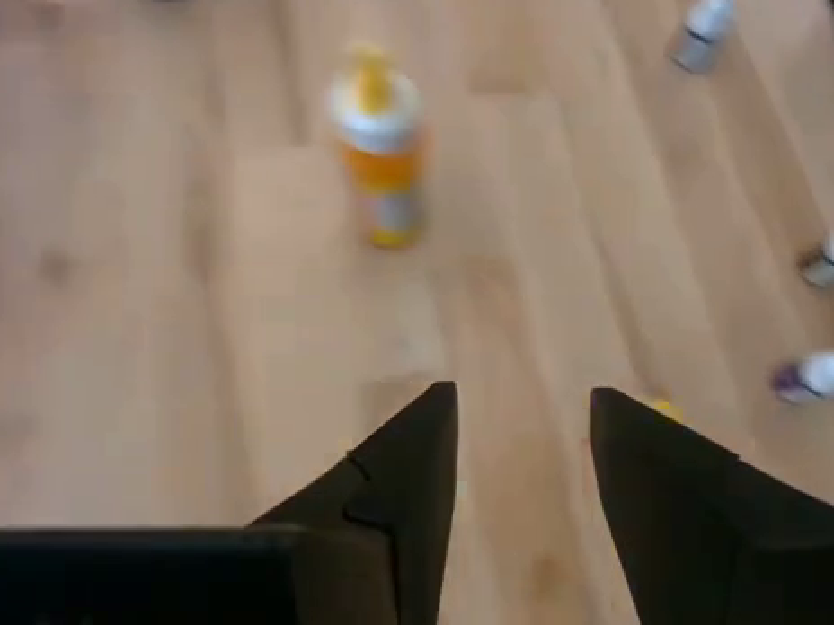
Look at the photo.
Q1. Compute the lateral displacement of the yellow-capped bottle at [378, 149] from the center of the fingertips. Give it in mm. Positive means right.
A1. -44

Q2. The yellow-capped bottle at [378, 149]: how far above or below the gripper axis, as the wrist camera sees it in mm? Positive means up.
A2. 38

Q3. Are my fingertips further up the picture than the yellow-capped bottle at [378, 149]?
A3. no

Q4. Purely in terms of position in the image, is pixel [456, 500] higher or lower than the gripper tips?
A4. lower

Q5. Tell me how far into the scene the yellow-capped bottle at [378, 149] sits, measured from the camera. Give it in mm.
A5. 206

